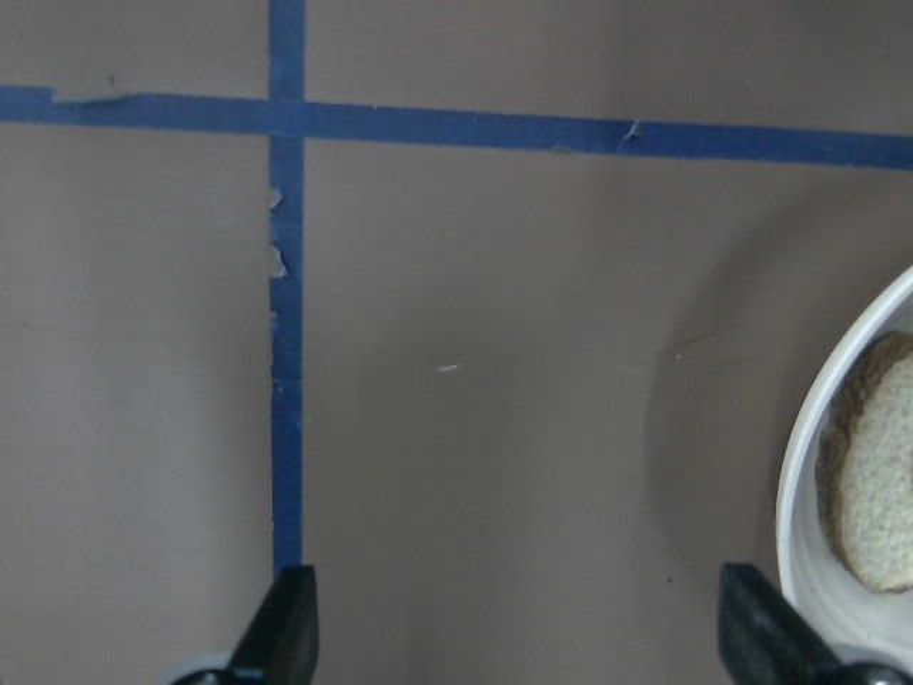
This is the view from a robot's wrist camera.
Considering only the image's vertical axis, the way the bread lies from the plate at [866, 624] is up.
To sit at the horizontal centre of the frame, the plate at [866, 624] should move left.
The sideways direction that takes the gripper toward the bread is right.
